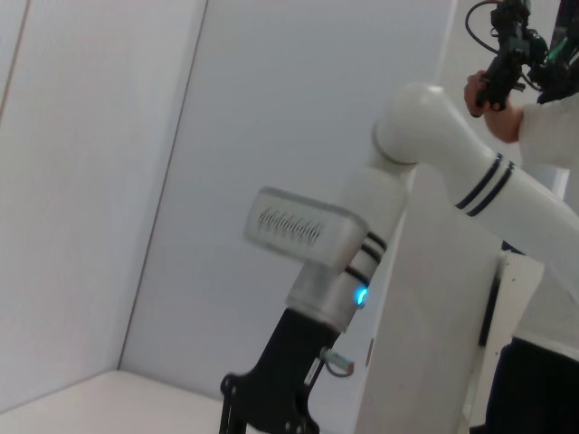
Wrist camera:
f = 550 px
Point (58, 397) or point (409, 363), farther from camera? Tell me briefly.
Point (409, 363).
Can you tell how far point (49, 246) is from the camera? Tell me briefly.
It's 64.9cm away.
camera to point (521, 265) distance pls
Tell me briefly.
Roughly 172.8cm from the viewpoint.
100cm: is point (57, 251) farther than that from the camera?
no
Length of the straight line joining point (57, 251) and point (239, 269)? Tell me briefly.
The distance is about 29.1cm.
